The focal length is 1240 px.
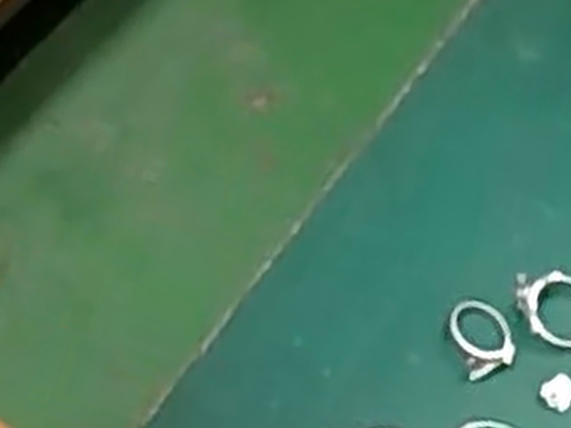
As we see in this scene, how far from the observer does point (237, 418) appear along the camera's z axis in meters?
0.328

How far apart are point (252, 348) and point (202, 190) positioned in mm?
914

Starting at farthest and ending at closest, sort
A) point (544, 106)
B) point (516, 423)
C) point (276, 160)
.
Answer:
1. point (276, 160)
2. point (544, 106)
3. point (516, 423)

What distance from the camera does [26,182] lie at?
1235 mm

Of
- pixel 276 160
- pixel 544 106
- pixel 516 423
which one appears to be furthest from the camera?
pixel 276 160

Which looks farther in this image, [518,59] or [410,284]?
[518,59]

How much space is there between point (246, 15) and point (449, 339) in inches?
39.78

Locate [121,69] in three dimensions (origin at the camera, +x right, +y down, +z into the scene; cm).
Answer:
(-16.8, -14.9, 127.7)

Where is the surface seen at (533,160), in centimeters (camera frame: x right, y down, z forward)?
(7.4, -1.6, 36.7)

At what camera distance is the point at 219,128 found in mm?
1271

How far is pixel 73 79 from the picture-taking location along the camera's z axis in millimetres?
1272

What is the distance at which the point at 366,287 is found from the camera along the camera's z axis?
0.343 meters

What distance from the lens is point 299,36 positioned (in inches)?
51.40

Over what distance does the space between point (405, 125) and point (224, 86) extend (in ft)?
3.026

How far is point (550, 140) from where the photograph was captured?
0.371m

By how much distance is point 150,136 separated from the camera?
1260mm

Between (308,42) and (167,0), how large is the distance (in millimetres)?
155

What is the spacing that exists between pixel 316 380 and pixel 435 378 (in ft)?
0.107

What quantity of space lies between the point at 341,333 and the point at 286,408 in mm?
26

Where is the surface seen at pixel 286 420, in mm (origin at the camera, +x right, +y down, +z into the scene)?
(0, 55, 327)

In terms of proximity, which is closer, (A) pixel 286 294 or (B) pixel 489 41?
(A) pixel 286 294

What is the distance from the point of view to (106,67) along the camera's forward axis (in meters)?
1.276

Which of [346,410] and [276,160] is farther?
[276,160]
